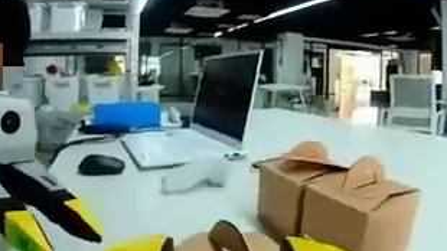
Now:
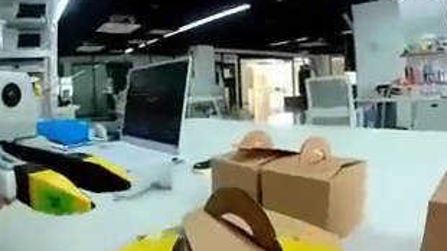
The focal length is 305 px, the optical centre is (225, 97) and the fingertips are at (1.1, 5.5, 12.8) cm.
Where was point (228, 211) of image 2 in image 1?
[223, 245]
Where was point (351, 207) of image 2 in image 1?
[390, 242]
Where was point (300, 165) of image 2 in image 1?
[344, 189]
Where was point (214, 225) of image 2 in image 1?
out of view
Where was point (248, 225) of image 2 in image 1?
out of view
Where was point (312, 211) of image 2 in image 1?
[345, 241]
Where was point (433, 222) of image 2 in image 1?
out of view
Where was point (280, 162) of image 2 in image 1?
[327, 179]
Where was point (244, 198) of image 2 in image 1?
[236, 236]
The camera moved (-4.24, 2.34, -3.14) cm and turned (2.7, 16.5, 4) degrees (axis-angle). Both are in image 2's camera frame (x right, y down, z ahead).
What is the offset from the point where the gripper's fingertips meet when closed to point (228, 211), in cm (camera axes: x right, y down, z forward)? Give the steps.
Same point in image 1: (223, 245)
Lens distortion: noticeable, but triangulation still works here
With the camera's turn undone = (223, 245) rotated by (-2.7, -16.5, -4) degrees = (143, 273)
Shift in x = 143 − 228 = -85 px
Pixels from centre = 143 − 225 = -82 px
Depth = (focal length × move right − pixels from centre × move ahead) ÷ shift = (305 × (-4.24) − (-82) × (-3.14)) ÷ (-85) = (-1293.2 − 257.48) ÷ (-85) = -1550.68 ÷ (-85) = 18.2 cm
Right of the camera ≈ 0.2 cm
Down from the camera ≈ 7.2 cm
Offset = (right, down, depth) − fingertips = (0.2, 7.2, 18.2) − (1.1, 5.5, 12.8) = (-0.9, 1.7, 5.4) cm
Between the fingers? no
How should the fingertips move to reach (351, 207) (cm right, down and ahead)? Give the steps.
Same point in image 1: (390, 242)
Lens distortion: too large to triangulate
Estimated depth ≈ 31.7 cm
Right of the camera ≈ 14.6 cm
Down from the camera ≈ 12.8 cm
Offset = (right, down, depth) − fingertips = (14.6, 12.8, 31.7) − (1.1, 5.5, 12.8) = (13.5, 7.3, 18.9) cm
Between the fingers? no
